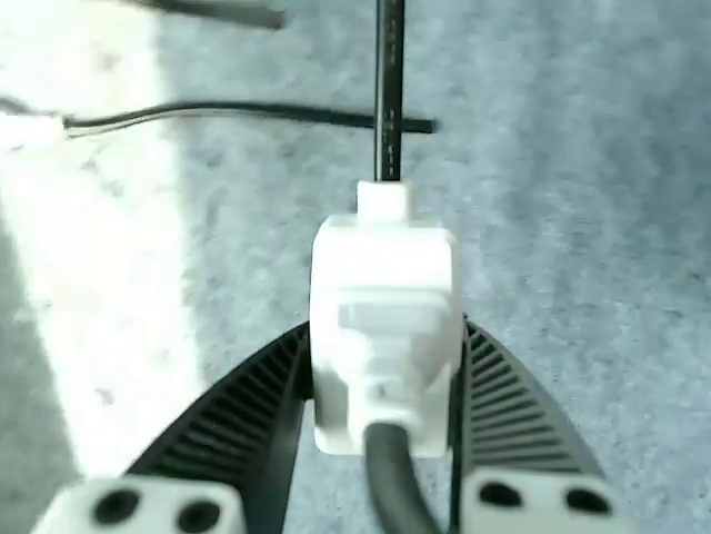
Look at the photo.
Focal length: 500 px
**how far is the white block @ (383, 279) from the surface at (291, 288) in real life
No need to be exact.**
10 cm

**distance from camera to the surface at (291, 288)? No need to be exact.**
20 cm

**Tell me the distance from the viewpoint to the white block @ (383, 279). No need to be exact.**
10 cm

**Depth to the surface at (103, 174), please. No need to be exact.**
19 cm

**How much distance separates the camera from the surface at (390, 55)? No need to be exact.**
11 cm

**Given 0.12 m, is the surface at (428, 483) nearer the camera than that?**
No

